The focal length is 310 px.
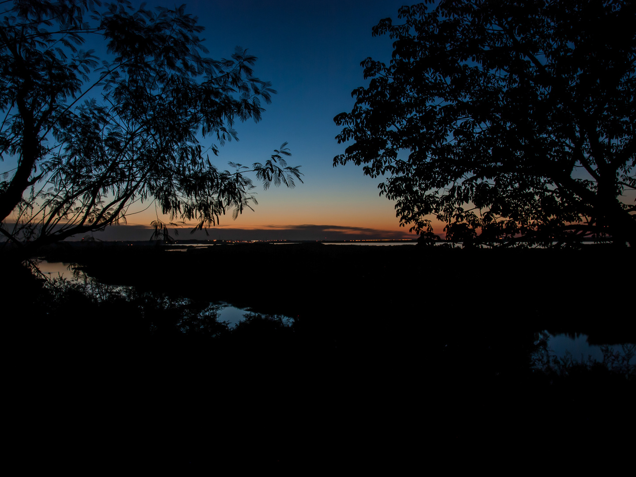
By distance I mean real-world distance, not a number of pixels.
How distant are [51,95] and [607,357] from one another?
14.6 m

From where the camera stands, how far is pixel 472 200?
7.08 metres

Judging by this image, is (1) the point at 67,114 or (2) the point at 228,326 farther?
(2) the point at 228,326

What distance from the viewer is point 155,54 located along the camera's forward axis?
6510 millimetres

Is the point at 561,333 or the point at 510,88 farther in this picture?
the point at 561,333

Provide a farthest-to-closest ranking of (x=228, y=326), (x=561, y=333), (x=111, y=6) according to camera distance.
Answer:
(x=561, y=333) → (x=228, y=326) → (x=111, y=6)

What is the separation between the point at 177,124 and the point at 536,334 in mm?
9084

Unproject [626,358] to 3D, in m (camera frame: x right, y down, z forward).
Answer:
(7.85, 3.07, 8.24)

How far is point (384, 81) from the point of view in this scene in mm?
7642

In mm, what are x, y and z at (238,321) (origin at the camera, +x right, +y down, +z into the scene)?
(-3156, 3263, 12210)

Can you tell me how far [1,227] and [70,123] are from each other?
2.89 m

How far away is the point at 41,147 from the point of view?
22.2ft

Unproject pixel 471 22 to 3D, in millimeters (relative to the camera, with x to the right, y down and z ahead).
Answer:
(3432, -4837, 7115)

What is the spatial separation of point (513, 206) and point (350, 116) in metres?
4.36

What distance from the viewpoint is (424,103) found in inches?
298

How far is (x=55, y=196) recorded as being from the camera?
21.1 ft

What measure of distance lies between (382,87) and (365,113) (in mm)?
741

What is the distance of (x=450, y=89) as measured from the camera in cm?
750

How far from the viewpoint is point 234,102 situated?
7.35 meters

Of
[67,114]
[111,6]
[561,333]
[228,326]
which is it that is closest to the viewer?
[111,6]

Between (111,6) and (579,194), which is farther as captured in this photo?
(579,194)

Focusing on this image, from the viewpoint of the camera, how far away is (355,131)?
7755mm

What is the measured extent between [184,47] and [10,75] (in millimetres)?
3548
